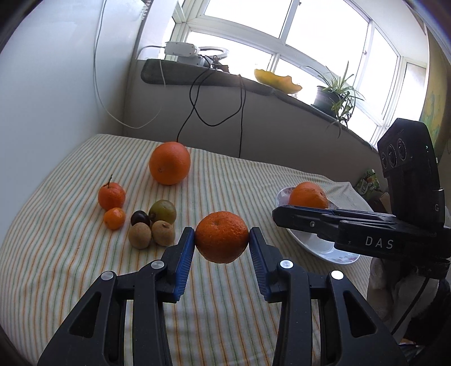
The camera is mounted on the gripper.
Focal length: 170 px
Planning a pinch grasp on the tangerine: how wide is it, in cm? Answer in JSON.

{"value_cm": 3.7}

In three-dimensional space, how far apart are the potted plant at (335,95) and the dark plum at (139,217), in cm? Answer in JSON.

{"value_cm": 71.6}

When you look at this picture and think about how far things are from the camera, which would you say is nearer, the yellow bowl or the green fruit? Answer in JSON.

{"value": "green fruit"}

